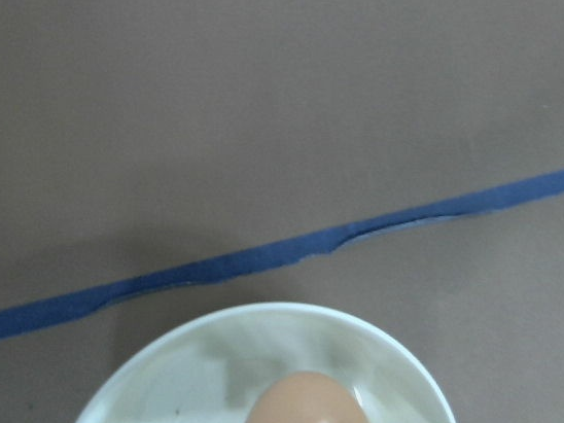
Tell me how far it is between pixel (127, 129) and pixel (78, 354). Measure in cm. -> A string stretched from pixel (127, 129) to pixel (78, 354) would measure 8.3 cm.
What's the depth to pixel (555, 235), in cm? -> Pixel (555, 235) is at a depth of 20.2 cm.
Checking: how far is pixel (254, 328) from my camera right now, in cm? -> Pixel (254, 328) is at a depth of 17.0 cm.
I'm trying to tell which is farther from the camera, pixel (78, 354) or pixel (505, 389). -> When pixel (78, 354) and pixel (505, 389) are compared by camera distance, the farther is pixel (505, 389).
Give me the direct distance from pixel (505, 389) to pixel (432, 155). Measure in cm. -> distance from pixel (505, 389) to pixel (432, 155) is roughly 10.1 cm
